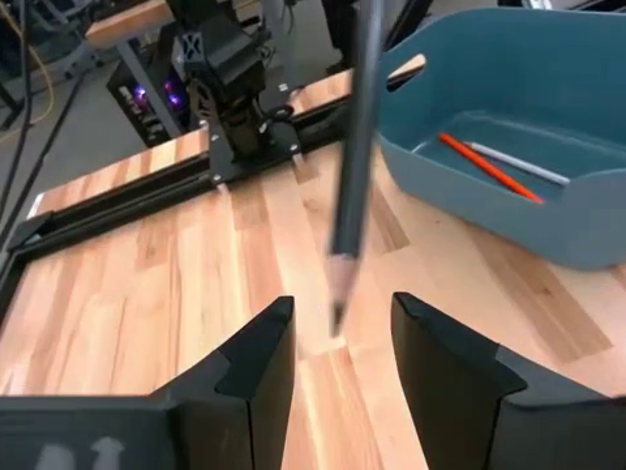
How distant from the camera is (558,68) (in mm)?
414

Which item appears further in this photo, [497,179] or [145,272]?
[145,272]

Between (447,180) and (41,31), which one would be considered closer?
(447,180)

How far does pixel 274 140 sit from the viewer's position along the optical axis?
56.6 cm

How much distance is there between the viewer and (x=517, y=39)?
430 millimetres

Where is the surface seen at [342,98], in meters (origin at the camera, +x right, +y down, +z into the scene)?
(0.042, -0.195, 0.606)

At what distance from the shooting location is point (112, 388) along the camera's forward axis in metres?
0.398

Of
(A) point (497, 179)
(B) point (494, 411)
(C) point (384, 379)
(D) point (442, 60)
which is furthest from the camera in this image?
(D) point (442, 60)

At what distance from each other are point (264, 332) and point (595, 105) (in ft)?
1.472

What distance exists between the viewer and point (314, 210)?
49.2cm

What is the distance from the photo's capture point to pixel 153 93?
175.0 centimetres

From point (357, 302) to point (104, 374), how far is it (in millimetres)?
262

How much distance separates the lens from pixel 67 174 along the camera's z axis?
109.71 inches

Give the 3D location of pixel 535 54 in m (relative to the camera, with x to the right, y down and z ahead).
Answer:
(0.222, -0.180, 0.425)

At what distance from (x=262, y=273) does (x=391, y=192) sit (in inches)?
6.64

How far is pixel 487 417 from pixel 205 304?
40.5 cm

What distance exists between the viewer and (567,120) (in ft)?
1.424
